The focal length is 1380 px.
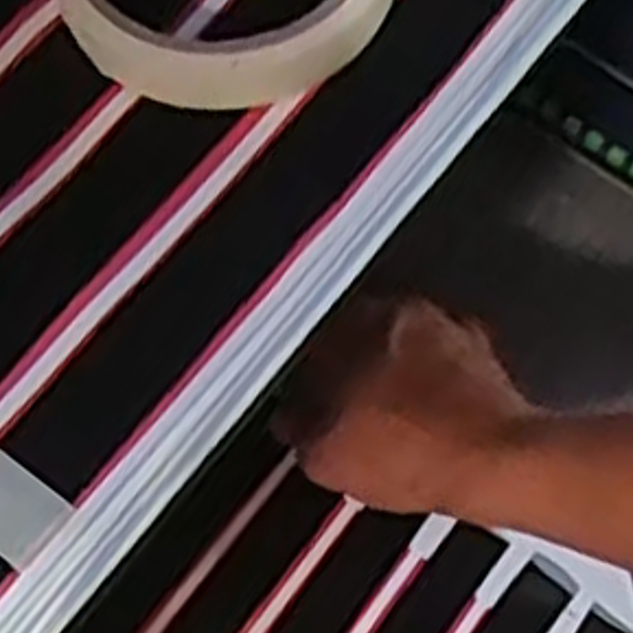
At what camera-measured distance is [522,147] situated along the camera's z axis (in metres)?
0.677

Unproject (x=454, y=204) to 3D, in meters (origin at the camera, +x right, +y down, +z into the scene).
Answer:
(0.068, -0.056, 0.685)

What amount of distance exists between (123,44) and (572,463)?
0.224 meters

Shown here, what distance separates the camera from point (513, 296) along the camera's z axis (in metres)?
0.690

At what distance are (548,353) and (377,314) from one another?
14.4 centimetres

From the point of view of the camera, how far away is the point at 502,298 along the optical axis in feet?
2.267

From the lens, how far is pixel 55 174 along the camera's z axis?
356 mm

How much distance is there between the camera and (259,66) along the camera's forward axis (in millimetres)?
347

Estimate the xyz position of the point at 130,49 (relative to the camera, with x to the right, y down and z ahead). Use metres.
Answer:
(-0.048, -0.068, 0.347)

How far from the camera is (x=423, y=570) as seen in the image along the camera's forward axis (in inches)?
24.31

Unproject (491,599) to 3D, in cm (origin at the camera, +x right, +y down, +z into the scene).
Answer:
(7.6, 12.2, 61.2)

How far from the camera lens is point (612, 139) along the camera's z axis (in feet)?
2.146

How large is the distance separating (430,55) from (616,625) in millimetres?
267

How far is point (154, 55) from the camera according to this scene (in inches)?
13.65

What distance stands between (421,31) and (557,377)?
254mm

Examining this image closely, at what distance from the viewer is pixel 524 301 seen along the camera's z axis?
688mm

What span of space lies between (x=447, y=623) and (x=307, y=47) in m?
0.336
